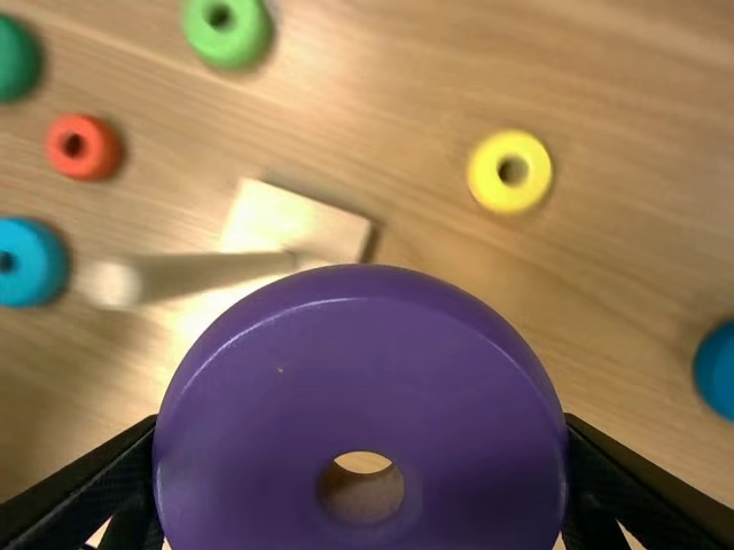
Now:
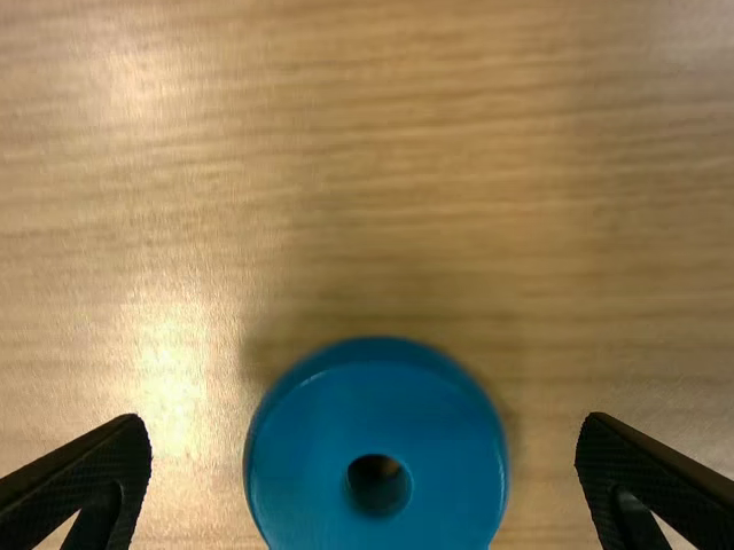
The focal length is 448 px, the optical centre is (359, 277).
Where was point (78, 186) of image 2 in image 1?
[677, 203]
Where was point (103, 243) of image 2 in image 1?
[675, 231]
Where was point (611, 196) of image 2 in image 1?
out of view
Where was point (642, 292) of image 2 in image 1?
out of view
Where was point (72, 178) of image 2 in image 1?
[677, 199]
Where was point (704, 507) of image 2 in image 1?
on the gripper
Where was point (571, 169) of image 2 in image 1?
out of view
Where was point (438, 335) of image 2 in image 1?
out of view
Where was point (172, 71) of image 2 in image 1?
out of view
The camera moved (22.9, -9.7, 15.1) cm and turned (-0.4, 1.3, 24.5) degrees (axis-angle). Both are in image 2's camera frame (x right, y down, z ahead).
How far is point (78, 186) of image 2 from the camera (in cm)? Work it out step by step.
In image 1: (677, 203)
Lens distortion: small
With the camera's turn undone = (677, 203) rotated by (0.4, -1.3, -24.5) degrees = (604, 79)
Parallax in x = 604 - 78 = 526 px
Pixels from centre = 604 - 359 = 245 px
Depth = (focal length * move right - pixels from centre * move ahead) / parallax = (448 * 22.9 - 245 * 15.1) / 526 = (10259.2 - 3699.5) / 526 = 6559.7 / 526 = 12.5 cm
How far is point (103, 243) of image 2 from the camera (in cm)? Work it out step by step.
In image 1: (675, 231)
Lens distortion: small
With the camera's turn undone = (675, 231) rotated by (0.4, -1.3, -24.5) degrees = (614, 105)
Parallax in x = 614 - 103 = 511 px
Pixels from centre = 614 - 359 = 255 px
Depth = (focal length * move right - pixels from centre * move ahead) / parallax = (448 * 22.9 - 255 * 15.1) / 511 = (10259.2 - 3850.5) / 511 = 6408.7 / 511 = 12.5 cm
